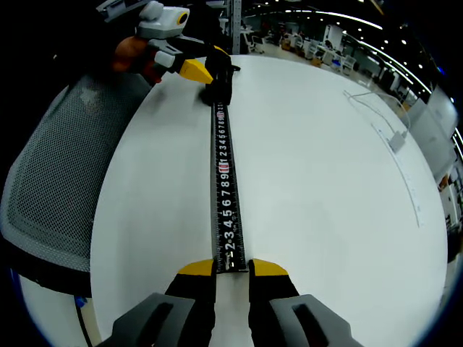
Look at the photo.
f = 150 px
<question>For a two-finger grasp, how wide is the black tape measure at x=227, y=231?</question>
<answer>2.5 centimetres</answer>
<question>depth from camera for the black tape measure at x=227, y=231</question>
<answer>12.6 centimetres</answer>
